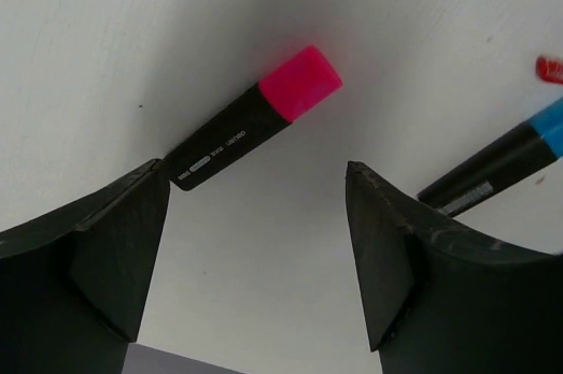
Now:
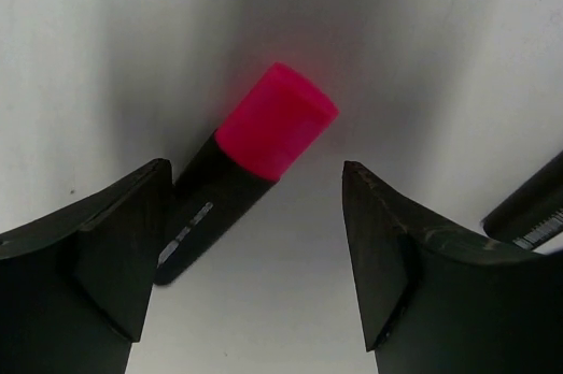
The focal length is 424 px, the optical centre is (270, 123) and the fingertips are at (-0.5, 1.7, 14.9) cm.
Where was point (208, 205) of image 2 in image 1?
[242, 133]
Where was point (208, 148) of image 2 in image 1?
[251, 93]
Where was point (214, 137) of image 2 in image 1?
[257, 85]
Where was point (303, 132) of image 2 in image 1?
[319, 92]
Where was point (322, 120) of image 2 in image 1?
[333, 87]
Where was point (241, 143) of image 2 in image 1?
[277, 91]
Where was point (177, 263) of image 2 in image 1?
[202, 175]
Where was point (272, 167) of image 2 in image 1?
[292, 112]
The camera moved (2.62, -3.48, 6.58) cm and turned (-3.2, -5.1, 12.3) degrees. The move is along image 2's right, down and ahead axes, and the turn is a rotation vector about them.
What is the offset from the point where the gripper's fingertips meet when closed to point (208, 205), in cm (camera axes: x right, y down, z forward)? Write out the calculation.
Same point in image 1: (242, 133)
Lens distortion: small
Without the rotation = (242, 133) rotated by (3.2, 5.1, -12.3) degrees = (280, 111)
Parallax in y = 111 - 205 = -94 px
Pixels from centre = 111 - 123 = -12 px
Depth = (focal length · move down - pixels from centre · move ahead) / parallax = (424 · (-3.48) - (-12) · 6.58) / (-94) = (-1475.52 - (-78.96)) / (-94) = -1396.56 / (-94) = 14.9 cm
Right of the camera = (x - centre x) · depth / focal length = (208 - 270) · 14.9 / 424 = -2.2 cm
Down from the camera = (y - centre y) · depth / focal length = (205 - 123) · 14.9 / 424 = 2.9 cm
From the fingertips = (right, down, depth) - fingertips = (-2.2, 2.9, 14.9) - (-0.5, 1.7, 14.9) = (-1.7, 1.2, 0.0) cm
Between the fingers? yes
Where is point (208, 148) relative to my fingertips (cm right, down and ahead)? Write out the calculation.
Same point in image 1: (251, 93)
Lens distortion: small
Without the rotation = (251, 93) rotated by (3.2, 5.1, -12.3) degrees = (280, 70)
Parallax in y = 70 - 148 = -78 px
Pixels from centre = 70 - 123 = -53 px
Depth = (focal length · move down - pixels from centre · move ahead) / parallax = (424 · (-3.48) - (-53) · 6.58) / (-78) = (-1475.52 - (-348.74)) / (-78) = -1126.78 / (-78) = 14.4 cm
Right of the camera = (x - centre x) · depth / focal length = (208 - 270) · 14.4 / 424 = -2.1 cm
Down from the camera = (y - centre y) · depth / focal length = (148 - 123) · 14.4 / 424 = 0.8 cm
From the fingertips = (right, down, depth) - fingertips = (-2.1, 0.8, 14.4) - (-0.5, 1.7, 14.9) = (-1.6, -0.9, -0.5) cm
Between the fingers? yes
